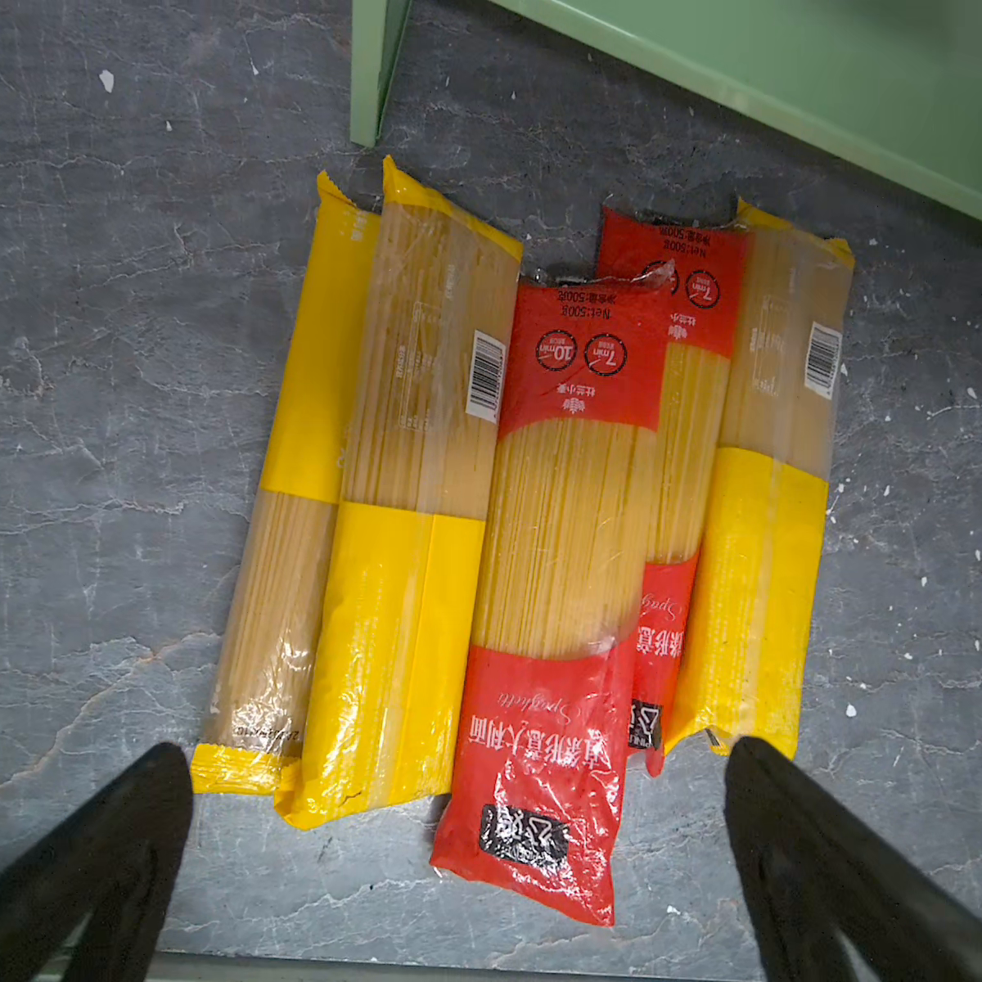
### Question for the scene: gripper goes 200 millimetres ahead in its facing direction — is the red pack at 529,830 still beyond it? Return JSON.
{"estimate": false}

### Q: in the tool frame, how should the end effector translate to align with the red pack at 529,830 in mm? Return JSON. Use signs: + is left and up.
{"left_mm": -32, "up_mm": -163}

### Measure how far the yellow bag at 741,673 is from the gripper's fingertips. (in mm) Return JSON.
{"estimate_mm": 242}

